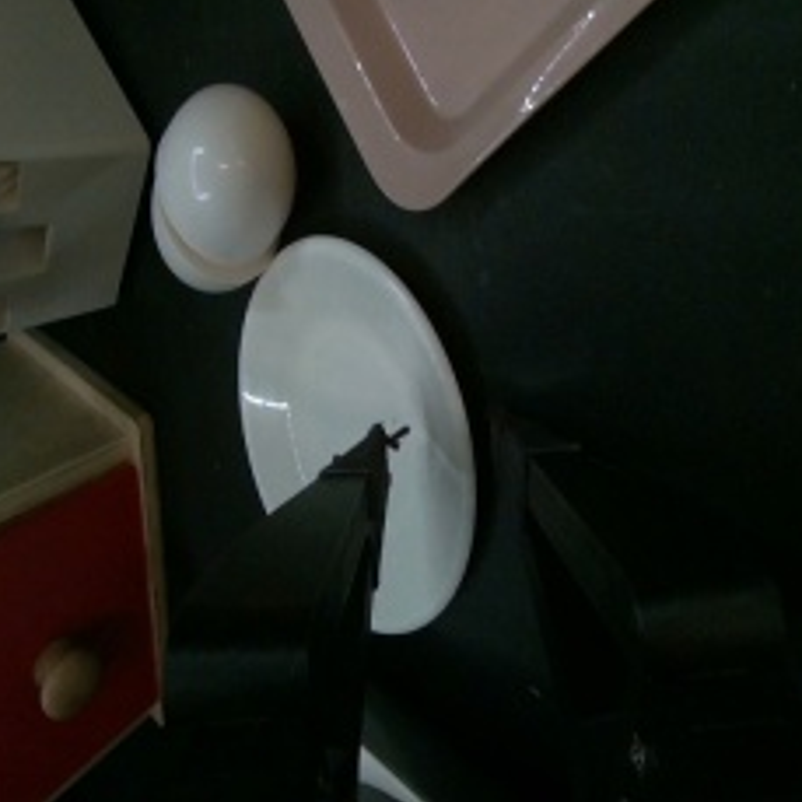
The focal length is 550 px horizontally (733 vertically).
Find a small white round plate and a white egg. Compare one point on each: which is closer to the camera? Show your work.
Small white round plate: at (348, 383), depth ≈ 17.2 cm
White egg: at (229, 187), depth ≈ 14.8 cm
Compare the depths: 14.8 < 17.2
Answer: white egg
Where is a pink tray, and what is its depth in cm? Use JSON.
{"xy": [506, 19], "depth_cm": 12.0}
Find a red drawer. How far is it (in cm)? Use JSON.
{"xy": [61, 558], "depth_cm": 23.5}
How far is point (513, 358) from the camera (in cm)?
13.8
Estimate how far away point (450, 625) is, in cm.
17.0
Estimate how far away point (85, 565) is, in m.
0.24
